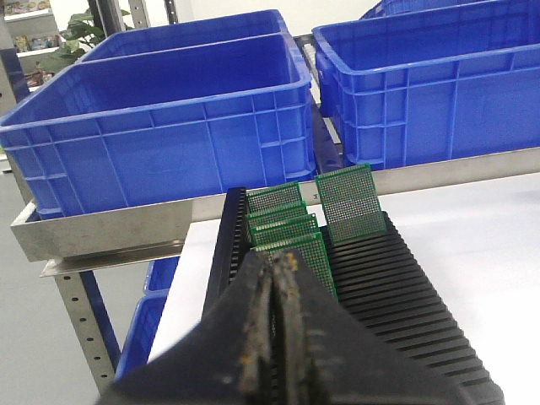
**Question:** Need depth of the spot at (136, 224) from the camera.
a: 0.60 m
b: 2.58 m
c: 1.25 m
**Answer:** a

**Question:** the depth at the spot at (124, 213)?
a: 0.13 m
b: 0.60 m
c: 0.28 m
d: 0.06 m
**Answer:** b

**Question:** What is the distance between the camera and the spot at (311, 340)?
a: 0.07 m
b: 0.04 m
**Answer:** a

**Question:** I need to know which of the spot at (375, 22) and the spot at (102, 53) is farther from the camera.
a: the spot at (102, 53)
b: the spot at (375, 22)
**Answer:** a

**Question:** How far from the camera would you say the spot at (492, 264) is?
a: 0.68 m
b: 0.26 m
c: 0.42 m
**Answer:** c

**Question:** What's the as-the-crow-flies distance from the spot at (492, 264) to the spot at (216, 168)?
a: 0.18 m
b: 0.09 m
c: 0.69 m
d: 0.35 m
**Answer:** d

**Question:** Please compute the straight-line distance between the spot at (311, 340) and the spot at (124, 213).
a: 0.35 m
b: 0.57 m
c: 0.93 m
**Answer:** b

